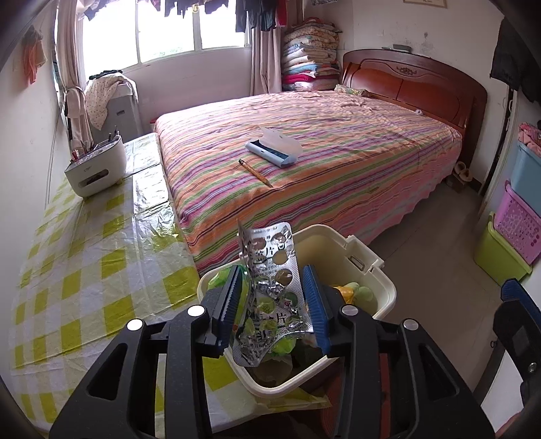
is the camera less than 46 inches away from the spot at (x=130, y=175)
a. No
b. Yes
b
In terms of depth, which comes first from the camera: the spot at (x=436, y=203) or the spot at (x=361, y=262)?
a. the spot at (x=361, y=262)
b. the spot at (x=436, y=203)
a
How far away from the viewer does the spot at (x=421, y=295) sit?
a. 18.2 inches
b. 8.8 inches
c. 26.2 inches
d. 12.6 inches
c
Check which of the spot at (x=331, y=84) and the spot at (x=213, y=377) is farther from the camera.
a. the spot at (x=213, y=377)
b. the spot at (x=331, y=84)
b
Depth to the spot at (x=230, y=149), please.
a. 61.3 inches
b. 22.0 inches
c. 30.9 inches
d. 43.6 inches
b
